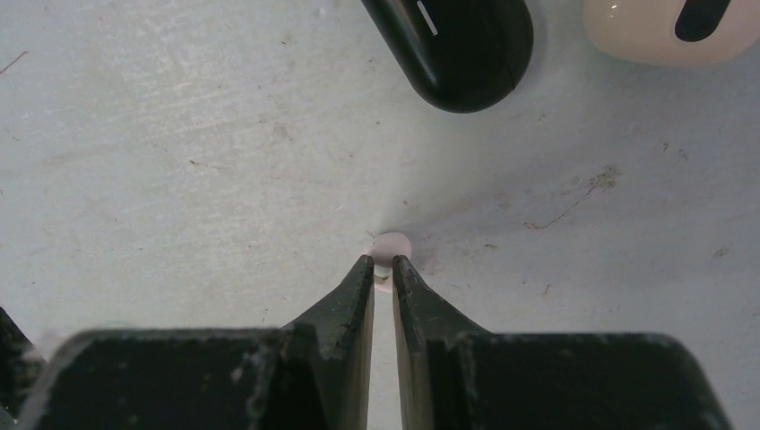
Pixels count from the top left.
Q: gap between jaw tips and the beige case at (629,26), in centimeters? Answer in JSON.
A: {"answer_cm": 11}
